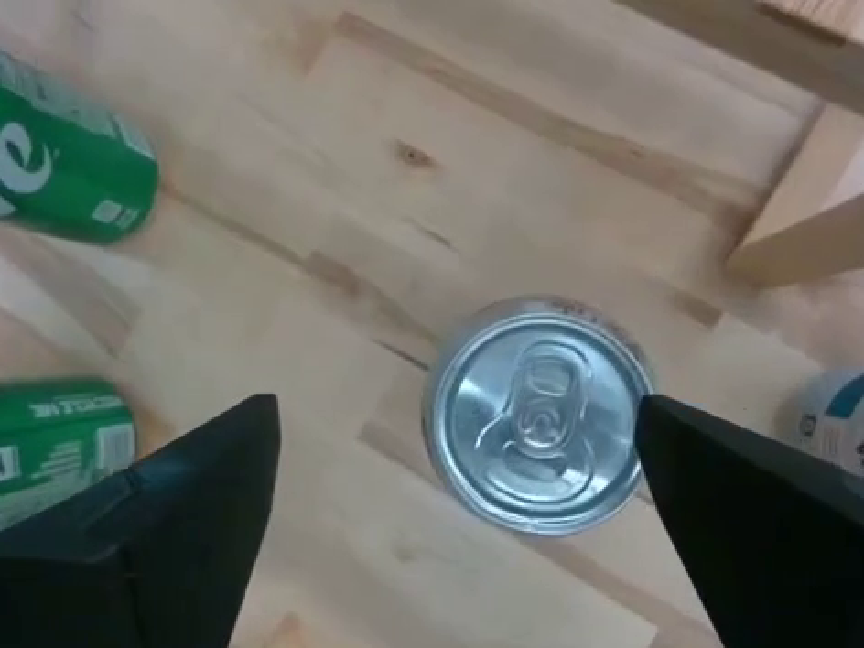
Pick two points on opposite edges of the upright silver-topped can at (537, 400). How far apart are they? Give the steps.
Actual span ≈ 5.9 cm
Opposite edges: (524, 531), (548, 296)
Apparent span = sqrt((548 - 524)^2 + (531 - 296)^2) = 236 px
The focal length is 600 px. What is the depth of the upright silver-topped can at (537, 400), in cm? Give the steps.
Depth = focal length * actual span / apparent span = 600 * 5.9 / 236 = 15.0 cm
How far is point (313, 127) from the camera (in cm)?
28.9
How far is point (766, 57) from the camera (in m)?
0.11
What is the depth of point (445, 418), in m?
0.15
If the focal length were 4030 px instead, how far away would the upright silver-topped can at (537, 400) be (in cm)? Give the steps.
Depth = focal length * actual span / apparent span = 4030 * 5.9 / 236 = 100.8 cm
